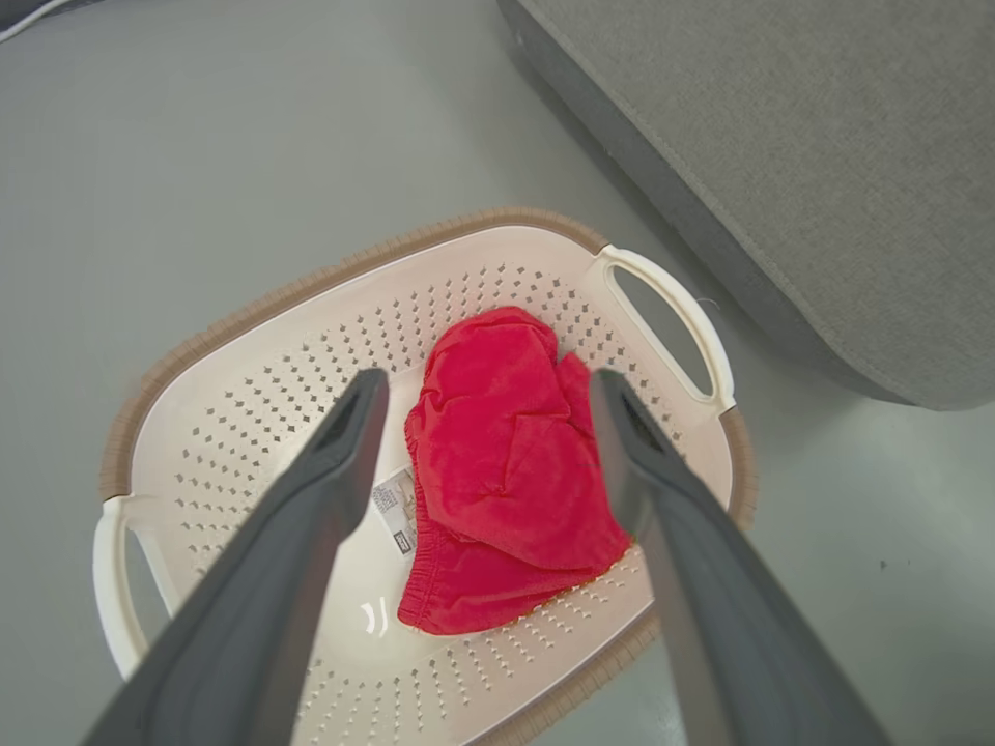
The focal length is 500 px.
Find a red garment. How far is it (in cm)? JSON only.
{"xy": [520, 537], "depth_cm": 28.5}
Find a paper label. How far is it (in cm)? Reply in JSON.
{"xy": [392, 493], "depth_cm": 34.3}
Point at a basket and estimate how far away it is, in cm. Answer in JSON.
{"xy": [405, 687], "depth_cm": 28.0}
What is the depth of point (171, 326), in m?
0.38
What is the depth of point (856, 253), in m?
0.27
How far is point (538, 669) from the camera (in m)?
0.23
